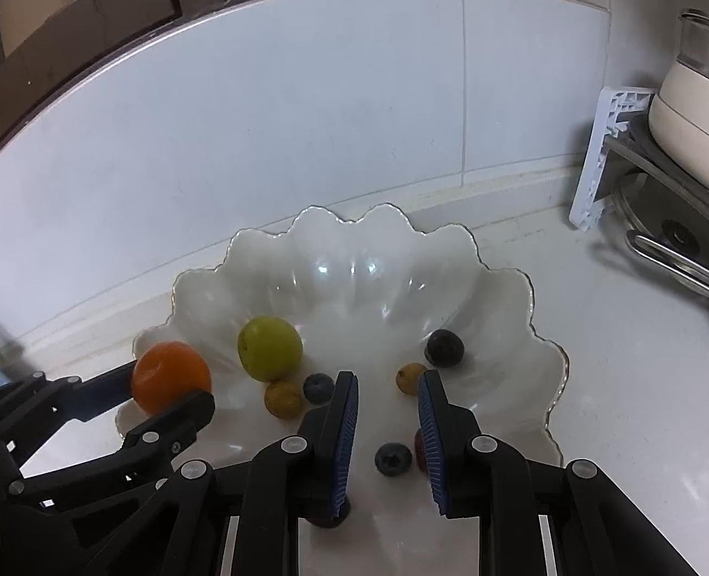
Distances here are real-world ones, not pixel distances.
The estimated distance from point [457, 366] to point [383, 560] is 0.141 m.
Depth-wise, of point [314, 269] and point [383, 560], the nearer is point [383, 560].
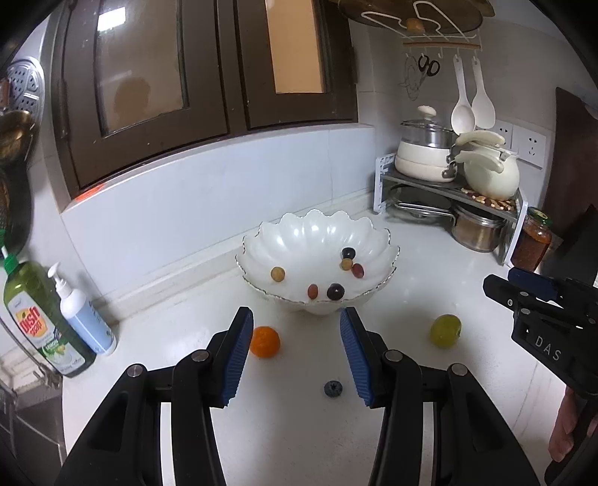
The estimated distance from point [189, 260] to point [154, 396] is 0.400 m.
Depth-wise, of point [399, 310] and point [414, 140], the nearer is point [399, 310].
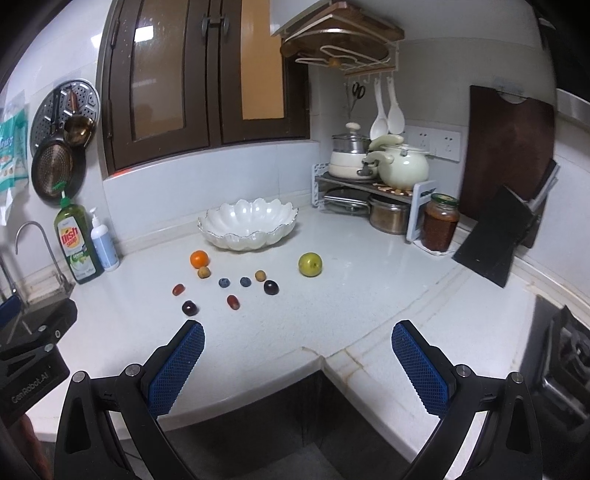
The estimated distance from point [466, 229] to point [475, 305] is 0.296 m.
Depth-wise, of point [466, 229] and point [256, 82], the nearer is point [466, 229].
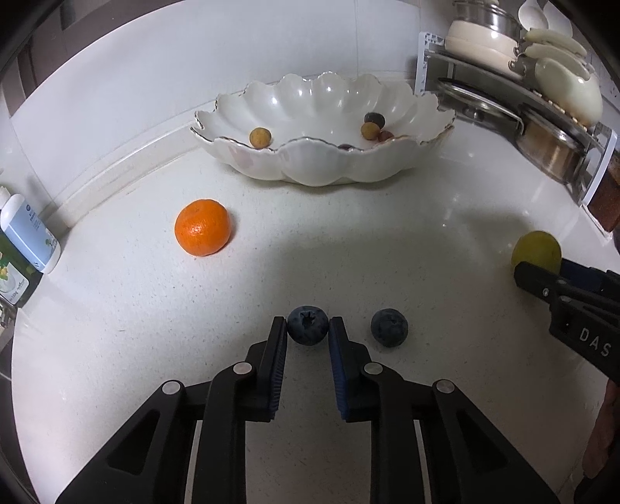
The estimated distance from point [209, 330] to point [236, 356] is 0.027 m.
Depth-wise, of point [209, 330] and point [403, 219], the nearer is point [209, 330].
